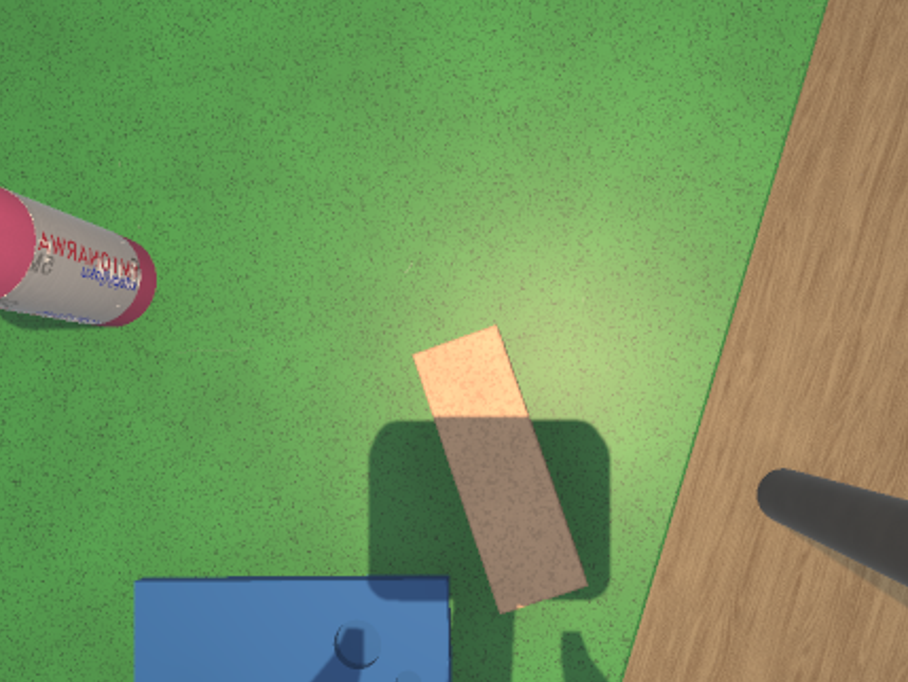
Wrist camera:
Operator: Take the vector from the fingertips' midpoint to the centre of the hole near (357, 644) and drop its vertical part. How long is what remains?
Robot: 8cm
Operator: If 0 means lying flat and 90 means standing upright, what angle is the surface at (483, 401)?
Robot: 0°
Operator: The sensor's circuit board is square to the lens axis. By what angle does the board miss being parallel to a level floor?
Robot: 9°
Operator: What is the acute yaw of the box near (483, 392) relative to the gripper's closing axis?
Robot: 71°
